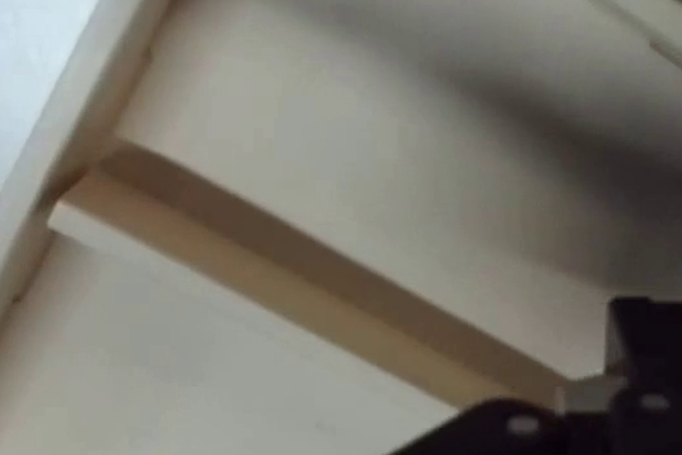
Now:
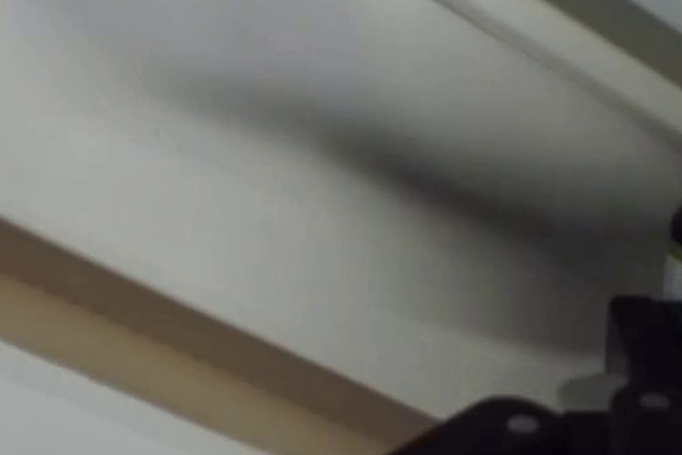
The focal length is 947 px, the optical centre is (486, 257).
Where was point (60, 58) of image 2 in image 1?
[341, 89]
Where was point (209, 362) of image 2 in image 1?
[436, 344]
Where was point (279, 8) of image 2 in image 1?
[524, 53]
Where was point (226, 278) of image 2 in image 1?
[454, 274]
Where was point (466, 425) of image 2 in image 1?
on the gripper
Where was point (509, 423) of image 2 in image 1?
on the gripper
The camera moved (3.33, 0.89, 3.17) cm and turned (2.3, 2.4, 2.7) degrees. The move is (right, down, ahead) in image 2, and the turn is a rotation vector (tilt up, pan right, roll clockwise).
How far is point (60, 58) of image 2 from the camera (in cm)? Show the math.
In image 1: (341, 89)
Lens distortion: small
Corrected for the turn = (341, 89) rotated by (-2.3, -2.4, -2.7) degrees = (294, 135)
Disparity in x = 294 - 60 = 234 px
Pixels from centre = 294 - 486 = -192 px
Depth = (focal length * move right - pixels from centre * move ahead) / disparity = (947 * 3.33 - (-192) * 3.17) / 234 = (3153.51 - (-608.64)) / 234 = 3762.15 / 234 = 16.1 cm
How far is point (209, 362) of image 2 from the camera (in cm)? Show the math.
In image 1: (436, 344)
Lens distortion: small
Corrected for the turn = (436, 344) rotated by (-2.3, -2.4, -2.7) degrees = (401, 386)
Disparity in x = 401 - 209 = 192 px
Pixels from centre = 401 - 486 = -85 px
Depth = (focal length * move right - pixels from centre * move ahead) / disparity = (947 * 3.33 - (-85) * 3.17) / 192 = (3153.51 - (-269.45)) / 192 = 3422.96 / 192 = 17.8 cm
